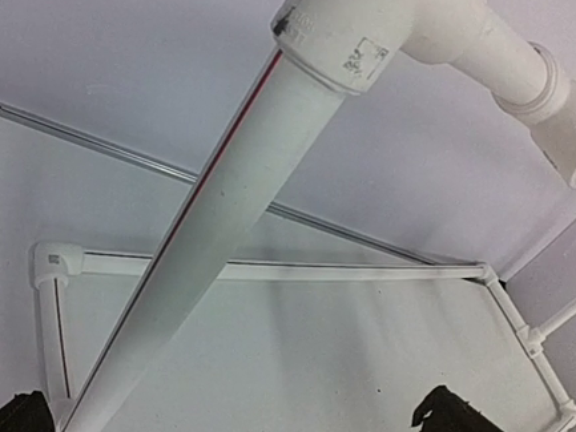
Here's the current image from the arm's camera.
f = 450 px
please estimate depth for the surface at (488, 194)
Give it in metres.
about 0.804 m
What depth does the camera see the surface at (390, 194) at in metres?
about 0.766 m
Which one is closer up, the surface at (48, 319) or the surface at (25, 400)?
the surface at (25, 400)
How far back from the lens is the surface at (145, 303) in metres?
about 0.179 m
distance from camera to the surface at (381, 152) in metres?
about 0.699 m
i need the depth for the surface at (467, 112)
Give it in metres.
about 0.668 m
